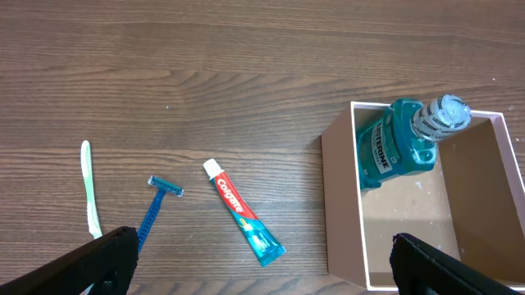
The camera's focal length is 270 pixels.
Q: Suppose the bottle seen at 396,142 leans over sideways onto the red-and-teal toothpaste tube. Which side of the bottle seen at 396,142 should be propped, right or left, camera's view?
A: Left.
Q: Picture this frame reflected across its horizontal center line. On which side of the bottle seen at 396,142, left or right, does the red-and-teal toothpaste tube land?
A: Left.
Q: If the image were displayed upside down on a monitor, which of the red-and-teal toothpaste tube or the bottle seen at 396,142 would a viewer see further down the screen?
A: The bottle.
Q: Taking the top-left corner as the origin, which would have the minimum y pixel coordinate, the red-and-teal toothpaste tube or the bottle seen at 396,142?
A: The bottle.
